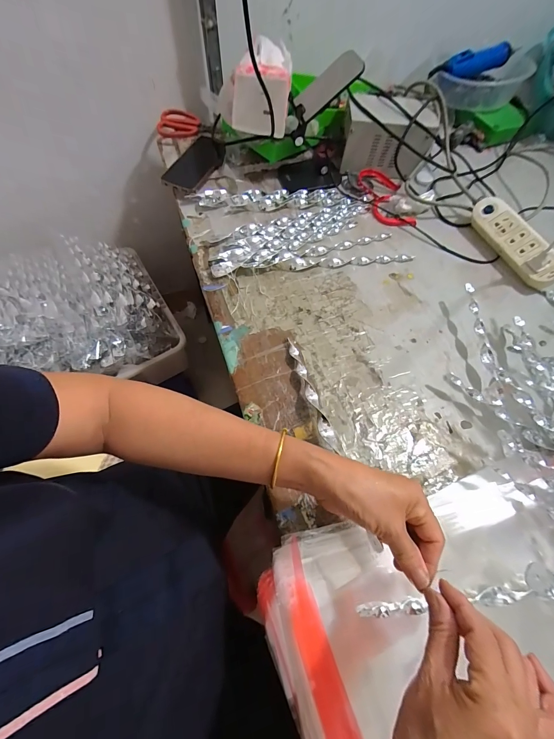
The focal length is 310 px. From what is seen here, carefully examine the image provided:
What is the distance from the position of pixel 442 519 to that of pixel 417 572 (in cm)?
13.9

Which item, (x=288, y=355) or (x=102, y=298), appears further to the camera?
(x=102, y=298)

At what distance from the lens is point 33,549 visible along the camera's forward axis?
8.29 inches

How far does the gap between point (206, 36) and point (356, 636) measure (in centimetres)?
92.7

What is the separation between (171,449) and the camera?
0.296 m

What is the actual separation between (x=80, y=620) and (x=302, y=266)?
0.501 meters

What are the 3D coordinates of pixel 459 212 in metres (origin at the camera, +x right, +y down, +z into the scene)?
(0.348, -0.299, 0.594)

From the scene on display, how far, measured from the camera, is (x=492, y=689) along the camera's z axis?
0.621ft

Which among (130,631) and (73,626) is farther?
(130,631)

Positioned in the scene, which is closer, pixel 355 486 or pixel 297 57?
pixel 355 486

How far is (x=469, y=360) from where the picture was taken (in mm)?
476

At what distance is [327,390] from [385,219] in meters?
0.367

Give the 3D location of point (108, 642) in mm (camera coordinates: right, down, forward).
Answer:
(-134, 216, 246)

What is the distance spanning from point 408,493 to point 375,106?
0.658 m

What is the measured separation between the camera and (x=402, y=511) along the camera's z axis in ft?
0.853

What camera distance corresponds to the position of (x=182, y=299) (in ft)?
3.944

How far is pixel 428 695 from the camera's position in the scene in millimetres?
206

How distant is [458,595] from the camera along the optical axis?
24.1cm

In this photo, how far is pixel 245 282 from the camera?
20.55 inches

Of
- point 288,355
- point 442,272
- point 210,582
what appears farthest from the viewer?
point 442,272

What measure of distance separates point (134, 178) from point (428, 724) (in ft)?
3.233

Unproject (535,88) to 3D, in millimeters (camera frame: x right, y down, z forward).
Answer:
(670, -728, 806)

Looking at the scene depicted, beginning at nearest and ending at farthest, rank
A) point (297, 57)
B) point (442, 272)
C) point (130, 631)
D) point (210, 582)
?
point (130, 631)
point (210, 582)
point (442, 272)
point (297, 57)
